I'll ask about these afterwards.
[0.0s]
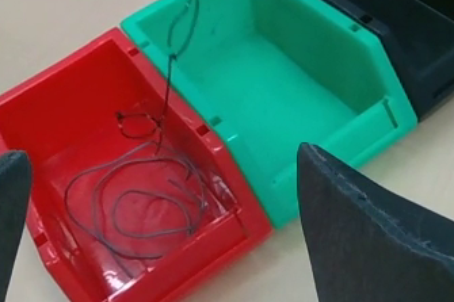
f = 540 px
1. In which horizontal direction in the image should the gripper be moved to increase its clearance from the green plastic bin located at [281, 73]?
left
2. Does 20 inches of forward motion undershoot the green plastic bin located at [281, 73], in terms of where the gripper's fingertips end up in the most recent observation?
no
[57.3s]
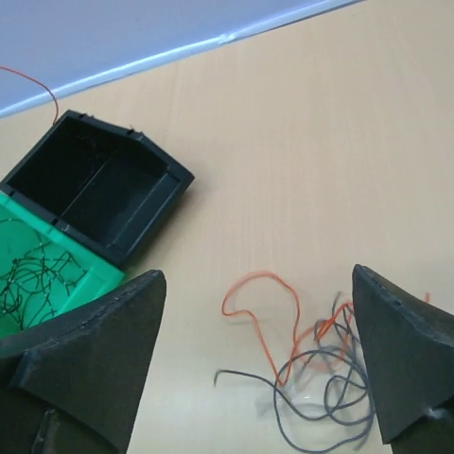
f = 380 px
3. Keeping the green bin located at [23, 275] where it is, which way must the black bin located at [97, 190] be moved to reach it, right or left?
left
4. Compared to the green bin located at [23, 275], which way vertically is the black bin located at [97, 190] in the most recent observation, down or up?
up
